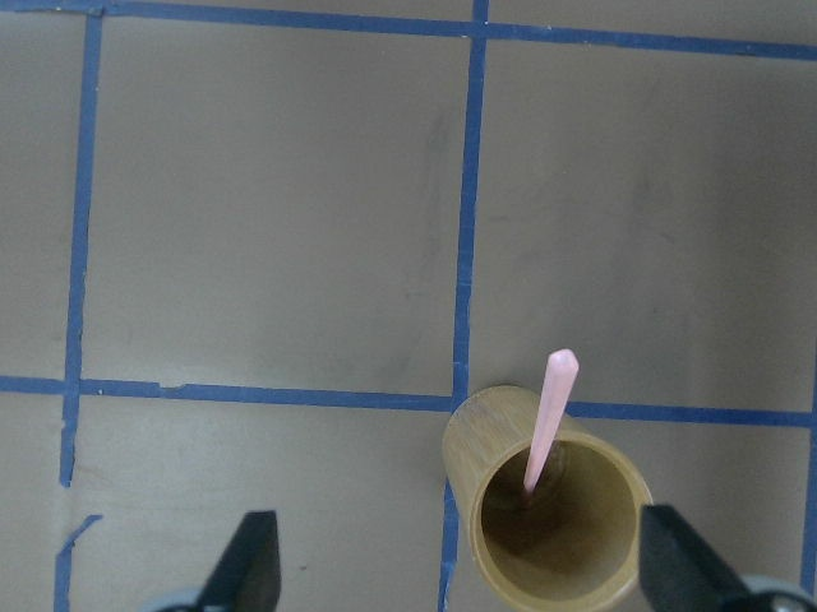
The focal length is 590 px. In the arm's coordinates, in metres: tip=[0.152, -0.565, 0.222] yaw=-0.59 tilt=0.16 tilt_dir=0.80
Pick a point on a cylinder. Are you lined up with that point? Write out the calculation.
Cylinder: at (559, 553)
Where the gripper would land: (421, 413)
Gap right in the picture ≈ 0.065 m
Gap up in the picture ≈ -0.063 m
Picture right, in the arm's axes = (cos(yaw), sin(yaw)) = (cos(-0.59), sin(-0.59)) = (0.831, -0.556)
Picture up, in the arm's axes = (-sin(yaw), cos(yaw)) = (0.556, 0.831)
Move = gap right × picture right + gap up × picture up = 0.065 × (0.831, -0.556) + (-0.063) × (0.556, 0.831) = (0.019, -0.088) m
Target = tip + move = (0.152, -0.565) + (0.019, -0.088) = (0.171, -0.653) m
Distance to move = √(0.019² + (-0.088)²) = 0.090 m
Lined up (within 0.02 m)? 0.090 ≥ 0.02, so no
